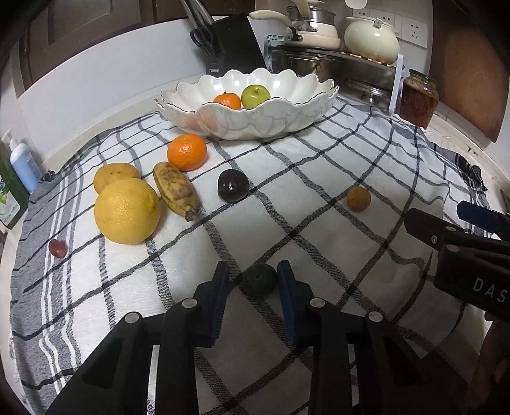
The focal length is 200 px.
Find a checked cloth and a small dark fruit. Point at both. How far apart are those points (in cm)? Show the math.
Checked cloth: at (318, 223), depth ≈ 15.6 cm
Small dark fruit: at (259, 278), depth ≈ 11.7 cm
Gap across the image ≈ 6.0 cm
Depth gap = 15.6 - 11.7 = 3.9 cm
Distance = sqrt(gap across the image^2 + depth gap^2) = sqrt(6.0^2 + 3.9^2) = 7.2 cm
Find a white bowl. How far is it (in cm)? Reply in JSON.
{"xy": [255, 124], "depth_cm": 20.0}
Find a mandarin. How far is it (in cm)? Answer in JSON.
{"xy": [228, 100], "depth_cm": 27.3}
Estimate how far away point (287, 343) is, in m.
0.098
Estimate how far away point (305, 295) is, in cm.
8.5
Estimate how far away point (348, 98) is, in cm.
42.8
